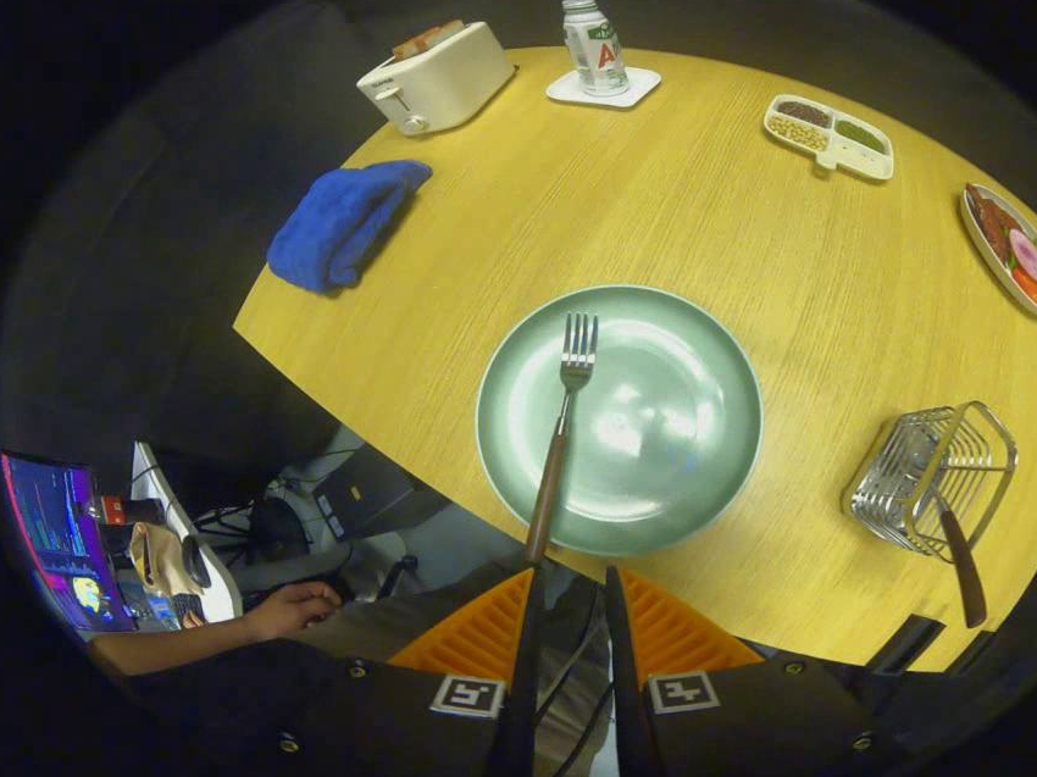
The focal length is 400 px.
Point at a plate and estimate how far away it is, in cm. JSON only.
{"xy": [664, 411], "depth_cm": 28.7}
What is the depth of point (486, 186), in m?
0.367
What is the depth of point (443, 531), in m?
1.185
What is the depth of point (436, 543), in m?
1.191
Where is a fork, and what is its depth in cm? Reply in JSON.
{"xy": [577, 359], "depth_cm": 30.3}
